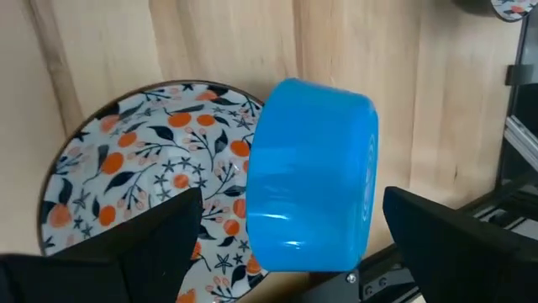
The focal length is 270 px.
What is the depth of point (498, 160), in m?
0.389
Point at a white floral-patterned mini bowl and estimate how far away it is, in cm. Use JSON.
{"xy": [161, 144], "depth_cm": 15.5}
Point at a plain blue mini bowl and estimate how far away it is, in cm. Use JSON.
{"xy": [311, 182], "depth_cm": 11.3}
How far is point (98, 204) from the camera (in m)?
0.135
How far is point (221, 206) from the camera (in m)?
0.179
